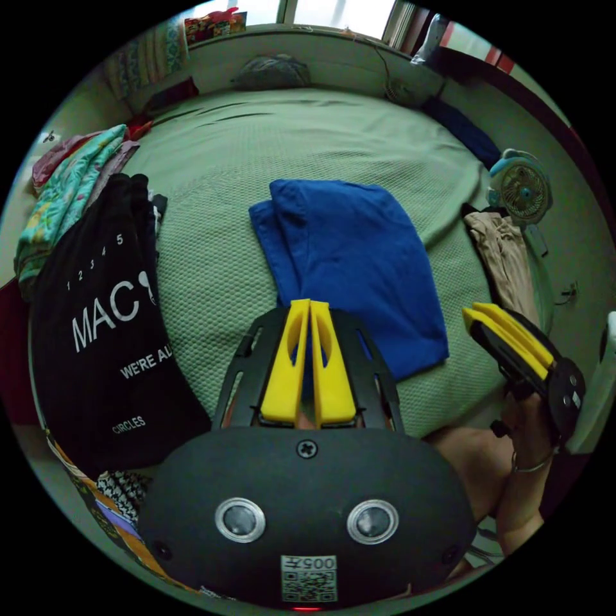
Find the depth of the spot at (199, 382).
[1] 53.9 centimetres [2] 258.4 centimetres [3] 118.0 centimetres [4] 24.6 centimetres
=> [4] 24.6 centimetres
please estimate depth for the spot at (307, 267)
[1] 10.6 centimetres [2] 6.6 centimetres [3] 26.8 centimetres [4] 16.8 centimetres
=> [3] 26.8 centimetres
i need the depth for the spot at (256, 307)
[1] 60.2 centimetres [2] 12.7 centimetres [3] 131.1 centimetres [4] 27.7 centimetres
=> [4] 27.7 centimetres
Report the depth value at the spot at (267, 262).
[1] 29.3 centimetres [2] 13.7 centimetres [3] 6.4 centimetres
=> [1] 29.3 centimetres
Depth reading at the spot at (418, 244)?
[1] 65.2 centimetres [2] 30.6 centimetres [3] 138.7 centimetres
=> [2] 30.6 centimetres
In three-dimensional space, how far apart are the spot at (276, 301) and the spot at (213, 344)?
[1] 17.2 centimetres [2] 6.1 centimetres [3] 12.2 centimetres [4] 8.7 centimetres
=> [3] 12.2 centimetres
